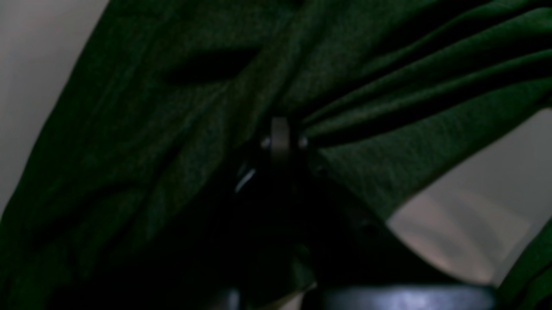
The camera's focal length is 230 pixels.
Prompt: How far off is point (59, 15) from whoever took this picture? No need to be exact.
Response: The depth is 13 centimetres.

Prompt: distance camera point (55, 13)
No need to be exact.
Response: It's roughly 13 centimetres from the lens.

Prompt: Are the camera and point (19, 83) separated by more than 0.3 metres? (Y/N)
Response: N

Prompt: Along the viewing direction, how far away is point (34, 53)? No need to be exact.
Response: That's 12 centimetres.

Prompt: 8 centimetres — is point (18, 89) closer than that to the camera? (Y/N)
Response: N

